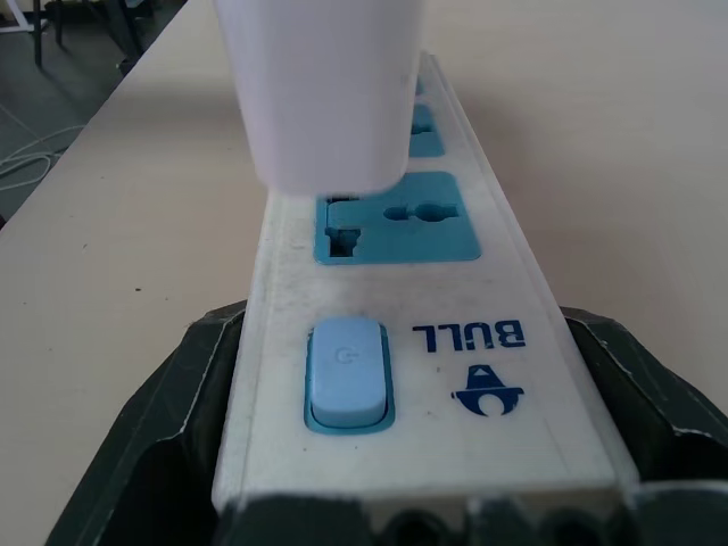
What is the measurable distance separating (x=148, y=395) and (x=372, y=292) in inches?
1.53

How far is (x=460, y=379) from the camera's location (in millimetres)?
67

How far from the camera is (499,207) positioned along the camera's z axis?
9.8 cm

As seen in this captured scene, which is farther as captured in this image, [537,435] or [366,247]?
[366,247]

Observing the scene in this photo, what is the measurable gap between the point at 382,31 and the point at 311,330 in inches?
1.89

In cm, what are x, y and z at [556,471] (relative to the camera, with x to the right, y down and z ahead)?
(2.6, 2.6, 5.8)

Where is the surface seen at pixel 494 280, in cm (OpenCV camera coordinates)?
(2.4, 0.1, 8.1)

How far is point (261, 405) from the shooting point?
0.212 ft

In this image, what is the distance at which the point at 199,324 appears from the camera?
0.079 m

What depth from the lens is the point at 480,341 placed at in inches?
2.82

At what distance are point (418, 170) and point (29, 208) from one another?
0.170 m

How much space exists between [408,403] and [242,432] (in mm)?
24

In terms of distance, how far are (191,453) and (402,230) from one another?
5.5 centimetres

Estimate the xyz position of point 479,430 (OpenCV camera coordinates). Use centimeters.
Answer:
(1.7, 2.2, 6.2)

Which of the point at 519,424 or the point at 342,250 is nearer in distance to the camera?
the point at 519,424

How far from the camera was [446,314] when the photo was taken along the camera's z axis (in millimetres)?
75

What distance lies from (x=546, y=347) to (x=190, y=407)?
54 millimetres

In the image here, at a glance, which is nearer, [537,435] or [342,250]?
[537,435]

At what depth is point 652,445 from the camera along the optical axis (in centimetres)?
6.1

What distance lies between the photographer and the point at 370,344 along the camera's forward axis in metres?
0.069

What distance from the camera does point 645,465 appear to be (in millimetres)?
62
